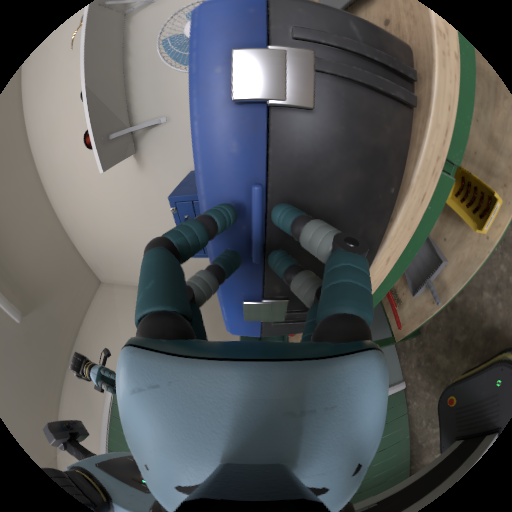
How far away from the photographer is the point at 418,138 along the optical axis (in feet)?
0.271

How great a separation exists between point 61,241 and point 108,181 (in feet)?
2.750

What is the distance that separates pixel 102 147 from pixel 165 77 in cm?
36.3

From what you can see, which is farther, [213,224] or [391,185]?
[391,185]

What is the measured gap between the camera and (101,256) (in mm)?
1106

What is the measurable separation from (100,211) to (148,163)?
0.519 meters

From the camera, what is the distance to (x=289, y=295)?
19.8cm

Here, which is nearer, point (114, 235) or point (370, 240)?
point (370, 240)

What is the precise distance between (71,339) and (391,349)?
255.8 centimetres

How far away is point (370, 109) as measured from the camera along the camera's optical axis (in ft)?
0.268

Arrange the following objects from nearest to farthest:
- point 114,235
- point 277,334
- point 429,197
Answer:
point 429,197, point 277,334, point 114,235

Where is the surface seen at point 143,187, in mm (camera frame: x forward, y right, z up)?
(751, -565, 344)

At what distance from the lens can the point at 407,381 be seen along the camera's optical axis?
2.356 ft

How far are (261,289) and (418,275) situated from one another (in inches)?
35.24

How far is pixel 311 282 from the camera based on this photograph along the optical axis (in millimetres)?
106

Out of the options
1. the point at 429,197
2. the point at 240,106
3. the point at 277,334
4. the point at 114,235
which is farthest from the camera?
the point at 114,235

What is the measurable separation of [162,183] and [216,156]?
2.666 feet

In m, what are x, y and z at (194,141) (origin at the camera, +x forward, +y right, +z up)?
(0.105, -0.043, 0.080)

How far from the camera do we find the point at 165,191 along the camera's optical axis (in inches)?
30.64

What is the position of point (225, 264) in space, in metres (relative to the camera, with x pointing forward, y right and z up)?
(0.123, -0.021, -0.006)

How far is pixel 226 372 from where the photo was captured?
0.029 metres

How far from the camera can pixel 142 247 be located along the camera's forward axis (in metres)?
1.041
